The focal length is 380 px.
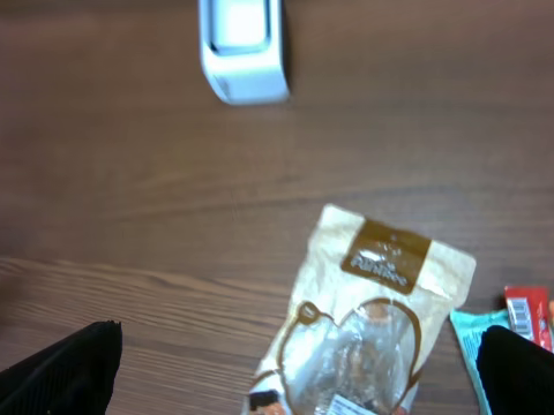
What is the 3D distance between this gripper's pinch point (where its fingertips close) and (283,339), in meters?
0.284

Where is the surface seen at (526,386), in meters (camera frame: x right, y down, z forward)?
(0.051, 0.037, 0.073)

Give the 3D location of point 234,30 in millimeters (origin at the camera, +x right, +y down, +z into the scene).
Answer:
(-44, -189, 401)

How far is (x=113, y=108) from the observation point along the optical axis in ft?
1.687

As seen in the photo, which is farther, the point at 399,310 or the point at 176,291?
the point at 176,291

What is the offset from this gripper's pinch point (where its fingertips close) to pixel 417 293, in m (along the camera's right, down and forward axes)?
(0.118, 0.041, 0.228)

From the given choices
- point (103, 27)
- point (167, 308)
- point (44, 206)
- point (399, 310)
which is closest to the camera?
point (399, 310)

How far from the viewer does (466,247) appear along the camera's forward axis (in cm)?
34.7

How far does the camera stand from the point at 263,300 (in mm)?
388

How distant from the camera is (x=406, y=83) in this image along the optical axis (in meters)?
0.410

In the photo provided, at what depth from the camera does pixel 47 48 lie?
1.919 ft

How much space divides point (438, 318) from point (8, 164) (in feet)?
1.894

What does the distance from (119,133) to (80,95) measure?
10.0 centimetres

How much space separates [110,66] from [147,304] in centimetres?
34.1

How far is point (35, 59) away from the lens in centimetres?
58.5

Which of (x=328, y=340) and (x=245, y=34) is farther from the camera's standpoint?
(x=245, y=34)

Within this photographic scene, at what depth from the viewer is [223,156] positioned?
448mm

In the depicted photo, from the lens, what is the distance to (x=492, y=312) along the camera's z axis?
0.326 metres

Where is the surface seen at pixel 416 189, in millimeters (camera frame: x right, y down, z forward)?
(143, -18, 375)

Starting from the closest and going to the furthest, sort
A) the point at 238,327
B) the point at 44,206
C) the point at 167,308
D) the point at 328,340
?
the point at 328,340 < the point at 238,327 < the point at 167,308 < the point at 44,206

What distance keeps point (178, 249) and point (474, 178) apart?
1.068 feet

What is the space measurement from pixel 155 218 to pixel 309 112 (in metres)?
0.219

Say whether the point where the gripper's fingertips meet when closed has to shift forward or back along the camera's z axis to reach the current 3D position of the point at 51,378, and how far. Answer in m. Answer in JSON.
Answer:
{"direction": "back", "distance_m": 0.021}

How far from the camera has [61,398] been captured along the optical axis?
78mm

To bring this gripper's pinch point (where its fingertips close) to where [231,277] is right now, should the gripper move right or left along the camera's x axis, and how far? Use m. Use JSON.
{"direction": "left", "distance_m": 0.054}

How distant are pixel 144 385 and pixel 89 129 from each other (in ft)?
1.093

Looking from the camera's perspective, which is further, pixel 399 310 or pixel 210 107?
pixel 210 107
